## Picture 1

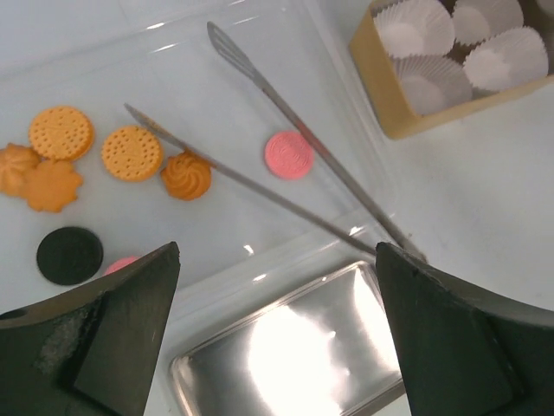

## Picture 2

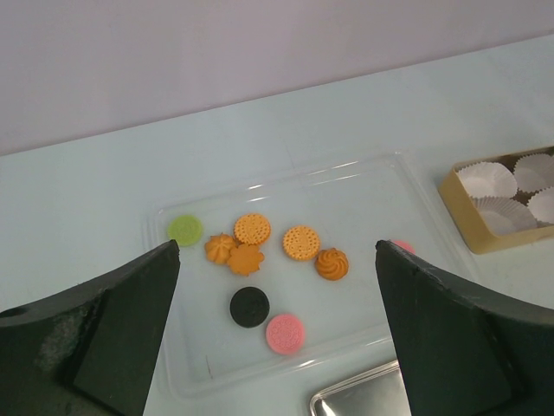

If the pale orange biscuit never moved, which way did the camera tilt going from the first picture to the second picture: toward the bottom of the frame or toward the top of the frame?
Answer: toward the top of the frame
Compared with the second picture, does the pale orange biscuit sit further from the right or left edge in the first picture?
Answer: right
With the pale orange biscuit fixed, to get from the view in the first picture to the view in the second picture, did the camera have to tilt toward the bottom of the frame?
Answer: no
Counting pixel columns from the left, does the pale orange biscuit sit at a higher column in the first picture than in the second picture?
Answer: no
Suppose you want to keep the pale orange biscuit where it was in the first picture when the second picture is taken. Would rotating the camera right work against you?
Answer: no
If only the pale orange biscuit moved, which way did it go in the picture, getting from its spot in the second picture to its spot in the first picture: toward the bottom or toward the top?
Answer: toward the top
